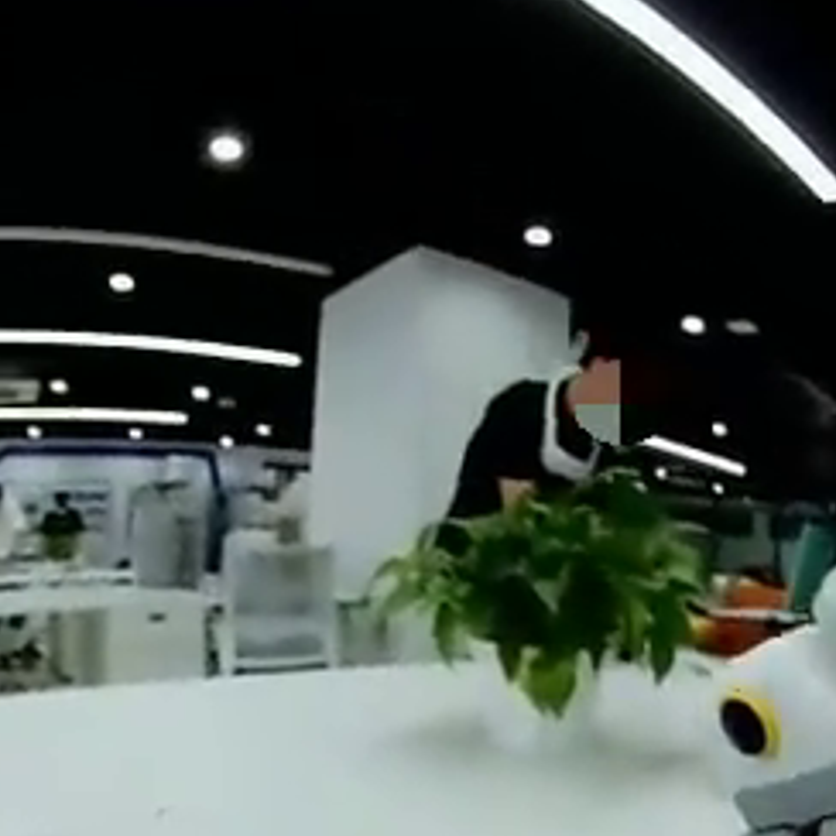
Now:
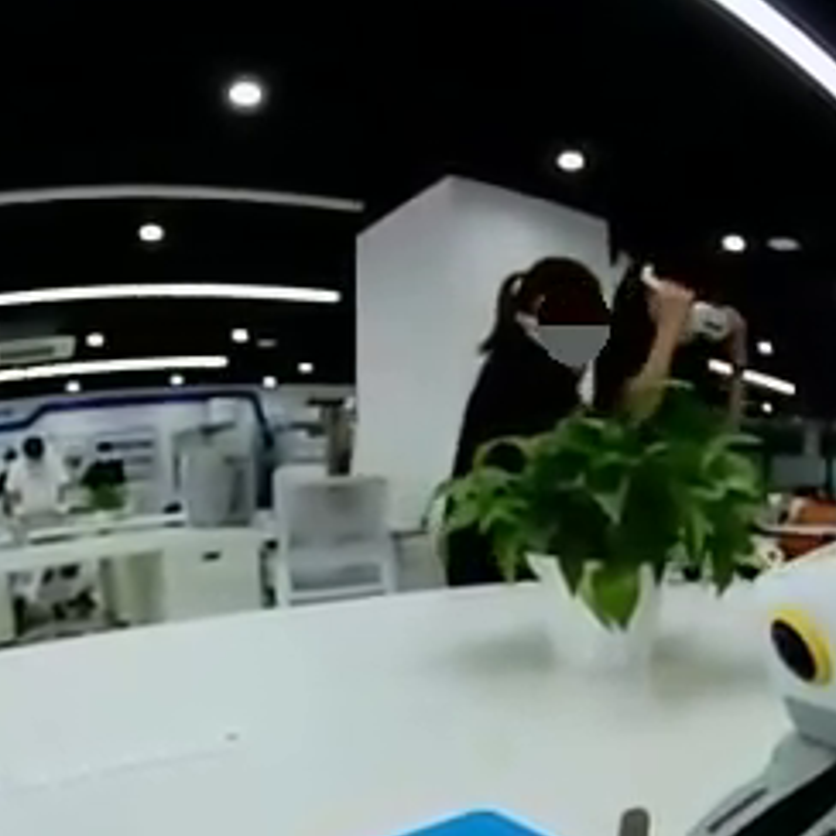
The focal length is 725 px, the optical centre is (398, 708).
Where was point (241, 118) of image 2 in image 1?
[219, 173]
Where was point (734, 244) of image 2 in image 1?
[693, 326]
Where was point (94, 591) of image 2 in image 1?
[40, 643]
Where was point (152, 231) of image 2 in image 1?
[123, 280]
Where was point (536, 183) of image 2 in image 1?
[502, 257]
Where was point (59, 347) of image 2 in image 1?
[23, 391]
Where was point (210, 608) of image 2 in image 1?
[154, 671]
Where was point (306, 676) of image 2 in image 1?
[241, 751]
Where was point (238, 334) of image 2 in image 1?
[199, 391]
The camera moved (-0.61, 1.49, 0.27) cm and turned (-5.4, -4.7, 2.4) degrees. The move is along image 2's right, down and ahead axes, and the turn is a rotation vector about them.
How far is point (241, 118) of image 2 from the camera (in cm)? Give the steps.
In image 1: (219, 173)
Lens distortion: too large to triangulate
Depth ≈ 232.8 cm
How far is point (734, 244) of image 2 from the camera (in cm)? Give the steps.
In image 1: (693, 326)
Lens distortion: too large to triangulate
Depth ≈ 315.1 cm
